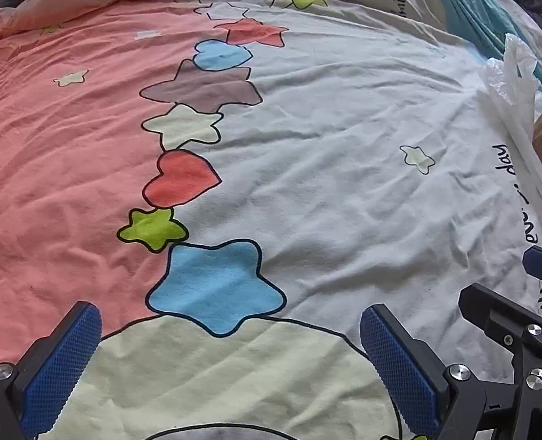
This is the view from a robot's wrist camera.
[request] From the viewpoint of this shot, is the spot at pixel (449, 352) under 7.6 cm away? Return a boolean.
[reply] False
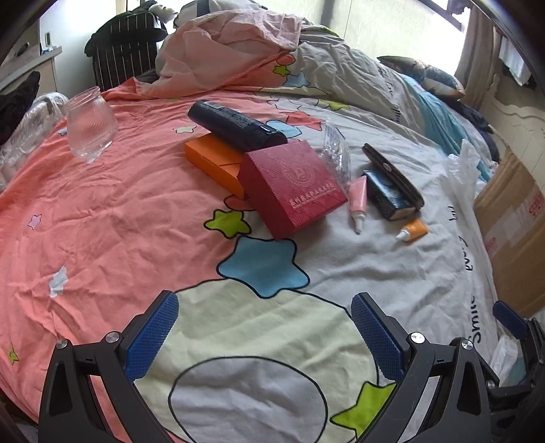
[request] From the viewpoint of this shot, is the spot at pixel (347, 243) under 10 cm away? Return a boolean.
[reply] False
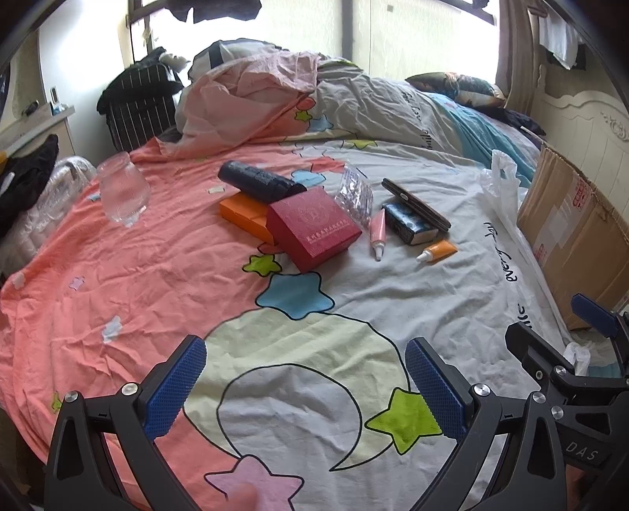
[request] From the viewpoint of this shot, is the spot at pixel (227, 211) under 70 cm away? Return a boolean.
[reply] True
